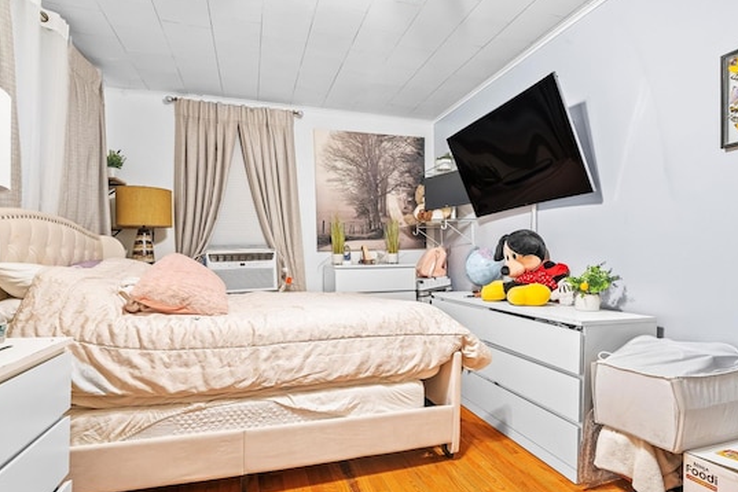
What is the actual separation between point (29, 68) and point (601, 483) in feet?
11.5

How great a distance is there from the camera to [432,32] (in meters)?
2.68

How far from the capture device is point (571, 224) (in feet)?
8.20

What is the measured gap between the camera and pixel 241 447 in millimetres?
1609

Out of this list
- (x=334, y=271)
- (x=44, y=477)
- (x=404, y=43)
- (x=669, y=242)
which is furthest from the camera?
(x=334, y=271)

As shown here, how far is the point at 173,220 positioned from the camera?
3709mm

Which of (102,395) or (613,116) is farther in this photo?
(613,116)

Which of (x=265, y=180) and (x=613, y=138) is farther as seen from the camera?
(x=265, y=180)

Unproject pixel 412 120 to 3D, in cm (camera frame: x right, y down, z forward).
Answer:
(49, -136, 441)

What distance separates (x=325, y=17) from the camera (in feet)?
8.33

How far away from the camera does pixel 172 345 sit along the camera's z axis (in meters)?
1.53

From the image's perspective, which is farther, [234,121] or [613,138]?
[234,121]

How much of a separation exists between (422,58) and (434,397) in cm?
241

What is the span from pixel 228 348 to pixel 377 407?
0.71m

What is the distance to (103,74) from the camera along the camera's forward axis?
3.38m

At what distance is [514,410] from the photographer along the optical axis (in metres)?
2.12

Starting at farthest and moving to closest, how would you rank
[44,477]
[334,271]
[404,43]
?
[334,271]
[404,43]
[44,477]

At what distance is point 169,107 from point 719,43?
3.90 m

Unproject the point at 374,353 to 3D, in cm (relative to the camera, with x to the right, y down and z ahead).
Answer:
(3, 48, 175)

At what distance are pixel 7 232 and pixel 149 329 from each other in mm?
828

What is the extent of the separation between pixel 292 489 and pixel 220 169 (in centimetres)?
291

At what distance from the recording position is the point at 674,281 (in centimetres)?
184

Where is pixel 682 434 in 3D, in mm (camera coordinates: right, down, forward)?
(1089, 656, 1327)
